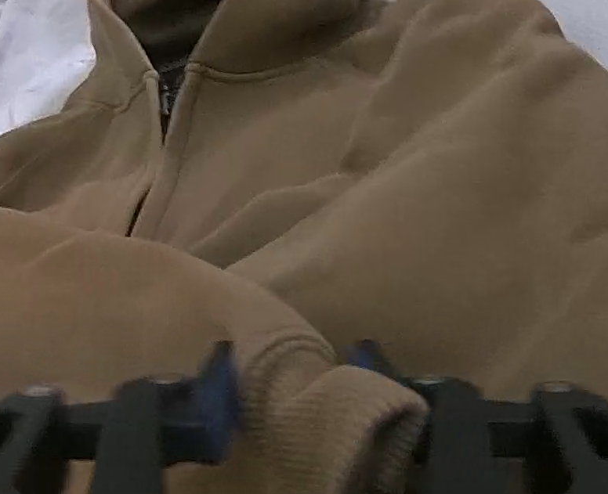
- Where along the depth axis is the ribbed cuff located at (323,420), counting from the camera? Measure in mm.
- 106 mm.
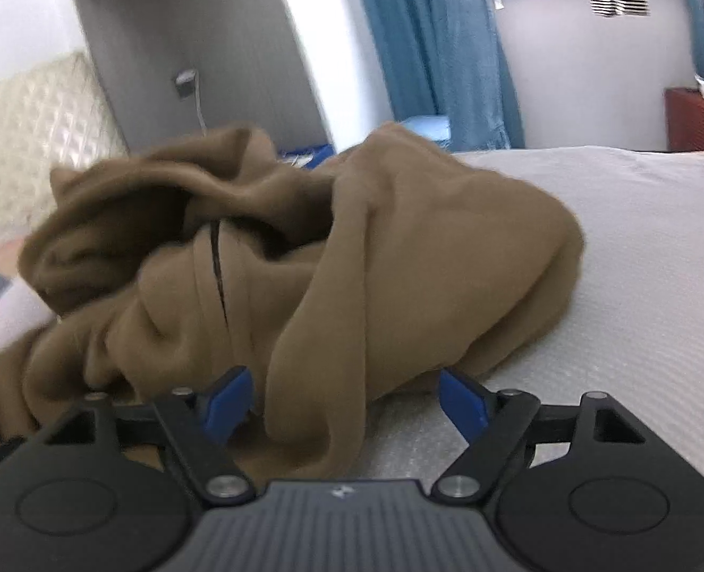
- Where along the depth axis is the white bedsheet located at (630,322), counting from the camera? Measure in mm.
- 189 mm.
